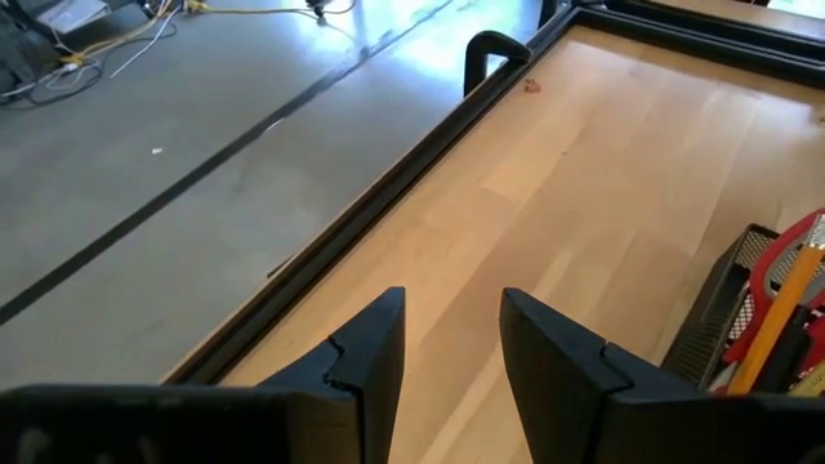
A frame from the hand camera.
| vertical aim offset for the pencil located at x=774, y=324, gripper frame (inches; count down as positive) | 1.8 |
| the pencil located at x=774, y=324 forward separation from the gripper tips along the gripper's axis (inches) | 2.6 |
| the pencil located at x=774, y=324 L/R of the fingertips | right |
